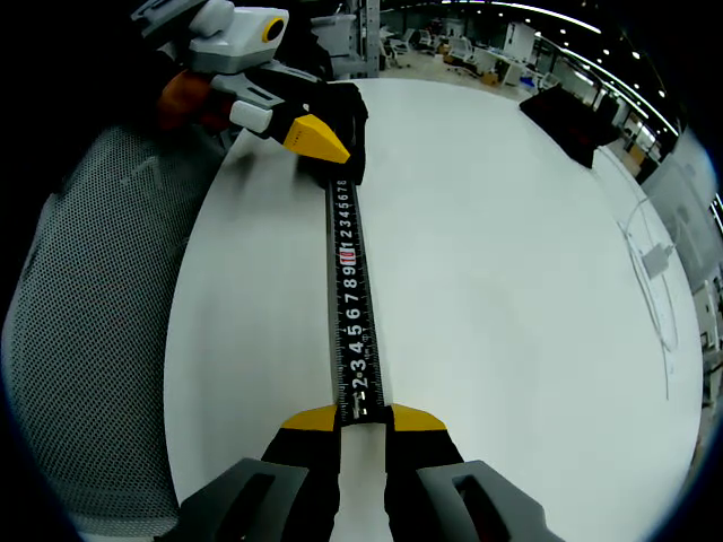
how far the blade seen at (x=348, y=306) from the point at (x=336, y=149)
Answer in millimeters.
117
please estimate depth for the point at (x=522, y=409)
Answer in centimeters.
11.6
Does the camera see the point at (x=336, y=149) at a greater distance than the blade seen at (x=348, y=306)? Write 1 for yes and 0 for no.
1
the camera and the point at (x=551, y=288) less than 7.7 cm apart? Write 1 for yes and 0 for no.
0
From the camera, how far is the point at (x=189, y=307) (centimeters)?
15.3
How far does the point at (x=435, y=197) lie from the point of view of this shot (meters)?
0.188
